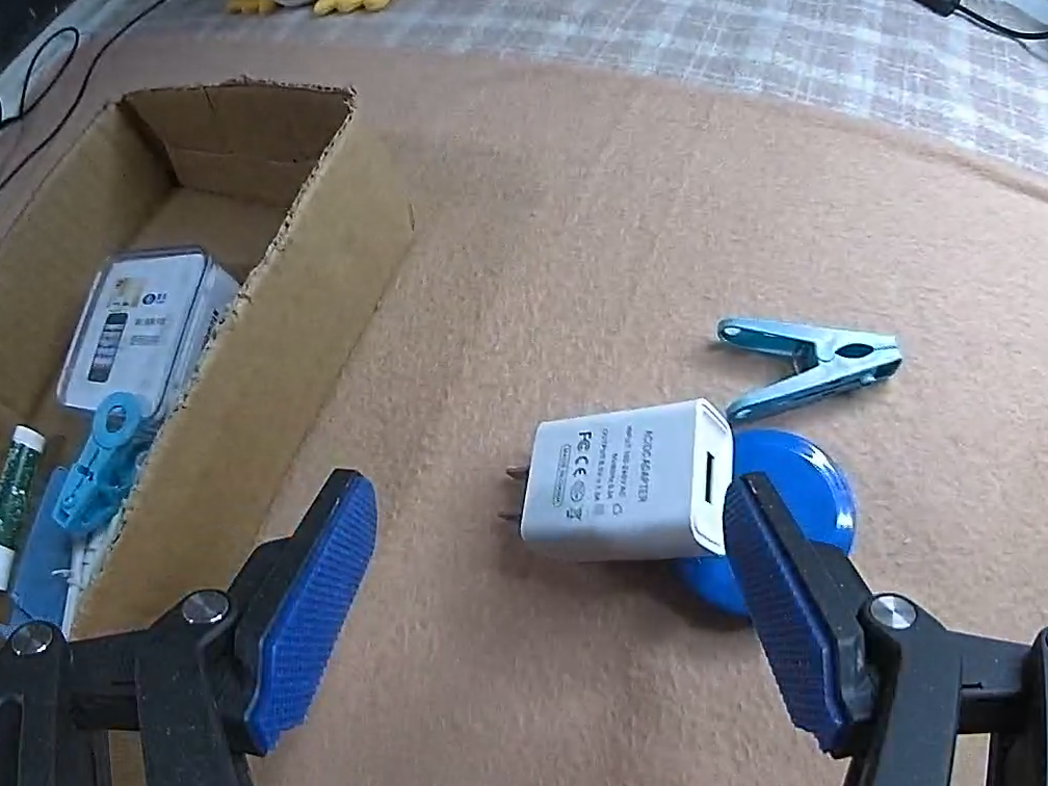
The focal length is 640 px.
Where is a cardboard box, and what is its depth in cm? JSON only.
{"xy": [269, 176], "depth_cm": 24.7}
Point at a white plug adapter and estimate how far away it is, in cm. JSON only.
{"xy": [633, 481], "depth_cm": 14.3}
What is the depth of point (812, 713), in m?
0.07
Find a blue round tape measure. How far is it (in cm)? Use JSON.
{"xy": [812, 486], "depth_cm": 15.2}
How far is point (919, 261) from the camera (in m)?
0.20
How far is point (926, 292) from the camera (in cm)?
18.8
